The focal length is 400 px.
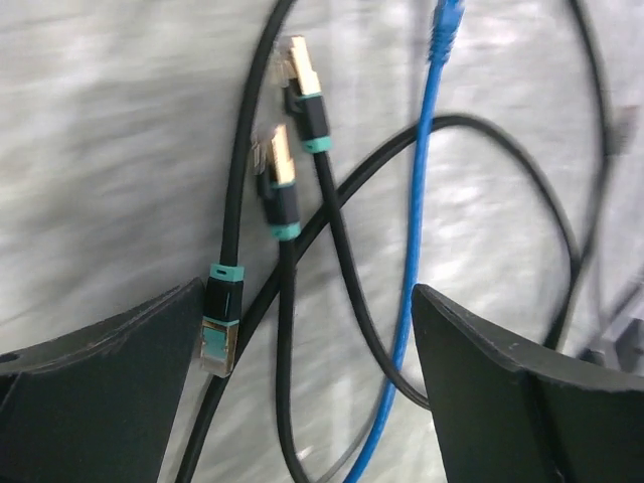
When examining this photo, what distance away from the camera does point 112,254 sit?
0.134 m

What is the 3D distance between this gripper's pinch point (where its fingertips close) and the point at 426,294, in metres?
0.045

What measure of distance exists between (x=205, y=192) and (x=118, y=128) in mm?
36

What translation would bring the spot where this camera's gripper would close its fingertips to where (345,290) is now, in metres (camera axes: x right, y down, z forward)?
(0.018, 0.005, 0.045)

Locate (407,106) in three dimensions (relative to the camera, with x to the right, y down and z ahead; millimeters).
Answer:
(43, -68, 194)

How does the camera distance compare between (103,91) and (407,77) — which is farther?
(407,77)

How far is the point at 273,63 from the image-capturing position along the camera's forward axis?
0.501ft

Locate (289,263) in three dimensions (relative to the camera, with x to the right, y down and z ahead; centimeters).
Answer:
(-1.3, 0.8, 16.8)

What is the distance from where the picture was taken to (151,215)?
138 mm

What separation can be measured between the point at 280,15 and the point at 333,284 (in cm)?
11.6

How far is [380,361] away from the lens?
211 millimetres

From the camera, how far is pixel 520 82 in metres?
0.241

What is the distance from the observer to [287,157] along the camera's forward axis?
0.496 feet

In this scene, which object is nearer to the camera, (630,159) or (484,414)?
(484,414)

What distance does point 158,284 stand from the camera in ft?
0.473

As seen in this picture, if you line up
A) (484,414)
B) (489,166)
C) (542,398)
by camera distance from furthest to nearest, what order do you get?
(489,166), (484,414), (542,398)

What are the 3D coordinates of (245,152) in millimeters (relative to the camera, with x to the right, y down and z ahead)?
(-29, -35, 151)

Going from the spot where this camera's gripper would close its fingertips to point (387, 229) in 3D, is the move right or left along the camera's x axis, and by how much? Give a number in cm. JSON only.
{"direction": "right", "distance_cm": 4.0}

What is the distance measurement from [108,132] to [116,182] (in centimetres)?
1.6

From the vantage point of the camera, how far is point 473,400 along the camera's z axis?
0.088 metres

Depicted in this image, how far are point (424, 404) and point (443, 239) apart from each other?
101mm

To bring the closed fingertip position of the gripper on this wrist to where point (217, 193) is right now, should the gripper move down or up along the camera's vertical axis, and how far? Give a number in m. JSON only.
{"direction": "up", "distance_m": 0.037}

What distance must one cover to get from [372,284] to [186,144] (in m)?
0.113

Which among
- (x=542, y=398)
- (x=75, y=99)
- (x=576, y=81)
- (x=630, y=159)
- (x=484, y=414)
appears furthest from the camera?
(x=630, y=159)

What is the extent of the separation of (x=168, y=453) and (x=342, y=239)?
115mm

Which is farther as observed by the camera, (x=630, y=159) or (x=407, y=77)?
(x=630, y=159)

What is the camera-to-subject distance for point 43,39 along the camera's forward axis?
0.113 meters
